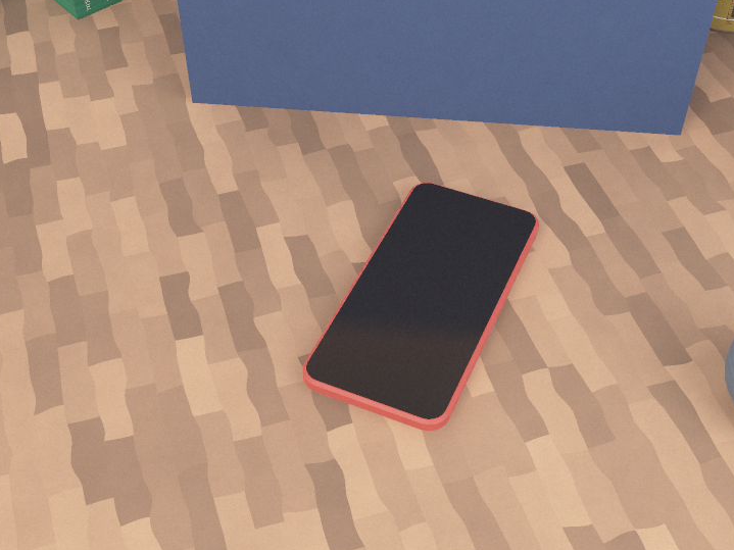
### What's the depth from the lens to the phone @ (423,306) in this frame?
54.9 cm.

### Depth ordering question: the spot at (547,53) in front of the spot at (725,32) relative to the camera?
Yes.

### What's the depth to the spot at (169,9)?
74.6 cm.

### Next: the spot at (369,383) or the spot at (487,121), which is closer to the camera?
The spot at (369,383).

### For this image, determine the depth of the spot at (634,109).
64.4 cm.

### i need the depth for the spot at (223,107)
67.3 cm.

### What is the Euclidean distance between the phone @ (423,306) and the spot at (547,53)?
17.7 cm.

